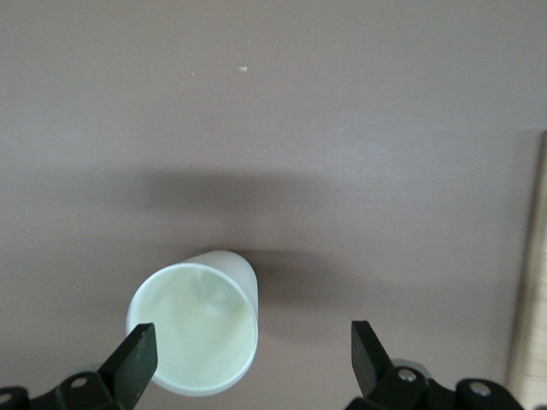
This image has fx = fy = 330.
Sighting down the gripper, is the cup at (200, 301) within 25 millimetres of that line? No
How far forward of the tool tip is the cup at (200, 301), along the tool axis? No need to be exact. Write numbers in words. Eighty-seven millimetres
